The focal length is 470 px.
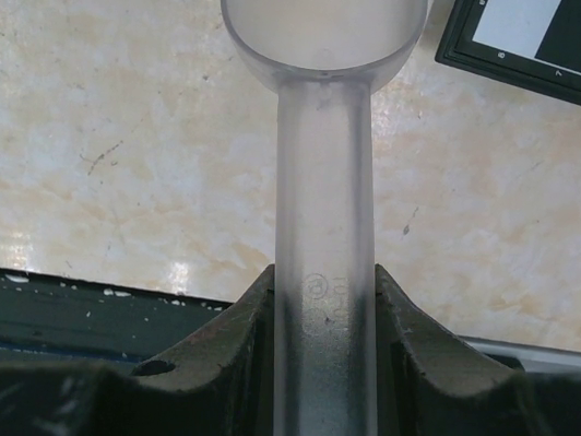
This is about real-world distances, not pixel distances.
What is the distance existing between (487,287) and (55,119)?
0.306 meters

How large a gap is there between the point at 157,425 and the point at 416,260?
301 mm

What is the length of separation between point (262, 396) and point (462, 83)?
0.767 feet

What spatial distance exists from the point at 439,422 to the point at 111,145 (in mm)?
276

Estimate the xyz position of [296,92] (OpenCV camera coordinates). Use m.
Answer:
(0.002, -0.033, 0.123)

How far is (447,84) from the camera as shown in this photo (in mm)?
264

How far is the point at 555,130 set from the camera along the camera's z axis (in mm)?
277

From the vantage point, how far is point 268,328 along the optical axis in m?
0.099

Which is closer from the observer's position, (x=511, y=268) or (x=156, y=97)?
(x=156, y=97)

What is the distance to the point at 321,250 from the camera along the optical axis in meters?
0.113

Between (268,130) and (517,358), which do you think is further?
(517,358)

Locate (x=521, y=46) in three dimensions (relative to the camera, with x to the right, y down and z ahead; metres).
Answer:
(0.121, -0.090, 0.232)

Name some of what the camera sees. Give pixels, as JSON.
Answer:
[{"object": "clear scoop", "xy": [325, 4]}]

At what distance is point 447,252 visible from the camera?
325 mm

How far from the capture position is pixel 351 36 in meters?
0.121

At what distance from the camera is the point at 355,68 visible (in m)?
0.120

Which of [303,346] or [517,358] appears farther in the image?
[517,358]

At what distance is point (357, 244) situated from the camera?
114mm
